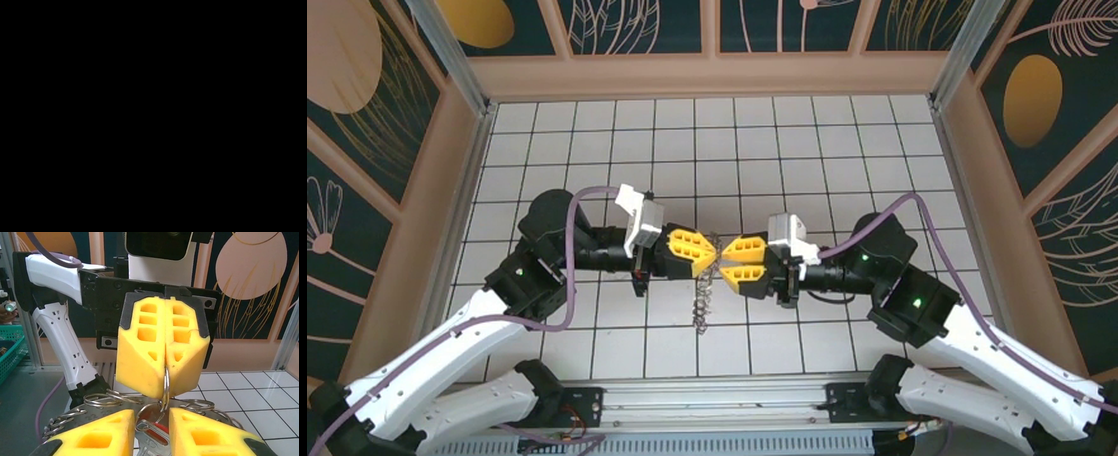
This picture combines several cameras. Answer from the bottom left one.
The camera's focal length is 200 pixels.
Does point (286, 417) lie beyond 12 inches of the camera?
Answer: Yep.
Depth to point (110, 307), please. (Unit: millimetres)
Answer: That's 154 millimetres.
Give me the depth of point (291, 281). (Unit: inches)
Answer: 28.5 inches, roughly.
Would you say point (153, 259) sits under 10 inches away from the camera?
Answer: Yep.
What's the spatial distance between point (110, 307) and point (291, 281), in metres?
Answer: Looks like 0.819 metres.
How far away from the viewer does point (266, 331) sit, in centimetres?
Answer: Looks like 81.0 centimetres.
